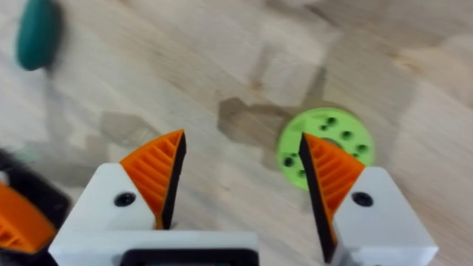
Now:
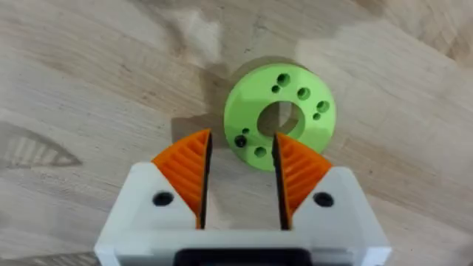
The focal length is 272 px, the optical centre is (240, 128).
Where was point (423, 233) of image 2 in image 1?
hidden
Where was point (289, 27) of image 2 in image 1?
[346, 81]
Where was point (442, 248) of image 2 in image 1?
out of view
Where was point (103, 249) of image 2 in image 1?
on the gripper
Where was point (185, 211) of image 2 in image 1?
on the gripper
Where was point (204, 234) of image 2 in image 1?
on the gripper
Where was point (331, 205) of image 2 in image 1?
on the gripper
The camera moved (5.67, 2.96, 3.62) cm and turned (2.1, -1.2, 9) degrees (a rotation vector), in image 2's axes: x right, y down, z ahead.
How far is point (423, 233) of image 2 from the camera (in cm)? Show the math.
Match in image 1: hidden, so can't triangulate
Depth by eye: about 29.7 cm
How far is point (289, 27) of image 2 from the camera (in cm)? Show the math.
Match in image 1: (346, 81)
Lens distortion: small
Corrected for the turn = (346, 81) rotated by (-2.1, 1.2, -9) degrees = (344, 74)
Parallax in x = 344 - 289 = 55 px
Pixels from centre = 344 - 240 = 104 px
Depth = (focal length * move right - pixels from centre * move ahead) / parallax = (272 * 5.67 - 104 * 3.62) / 55 = (1542.24 - 376.48) / 55 = 1165.76 / 55 = 21.2 cm
